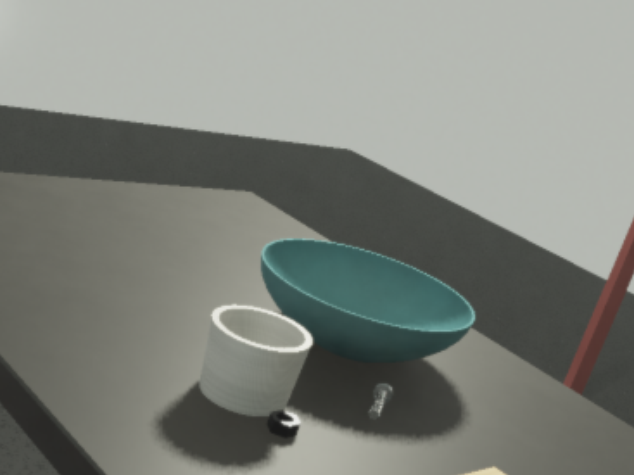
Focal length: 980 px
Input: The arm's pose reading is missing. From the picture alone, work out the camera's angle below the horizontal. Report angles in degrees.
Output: 15 deg.
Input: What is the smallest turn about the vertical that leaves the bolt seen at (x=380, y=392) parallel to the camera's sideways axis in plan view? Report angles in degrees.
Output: 77 deg.
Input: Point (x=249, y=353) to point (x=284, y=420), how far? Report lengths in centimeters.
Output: 6 cm.
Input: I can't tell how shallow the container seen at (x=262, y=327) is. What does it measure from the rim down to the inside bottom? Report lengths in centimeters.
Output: 5 cm.
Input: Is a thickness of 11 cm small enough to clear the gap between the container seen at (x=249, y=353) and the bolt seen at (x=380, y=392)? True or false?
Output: False.
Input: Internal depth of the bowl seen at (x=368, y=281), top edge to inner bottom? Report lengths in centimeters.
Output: 5 cm.
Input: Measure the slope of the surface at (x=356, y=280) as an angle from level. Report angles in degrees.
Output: 49 deg.
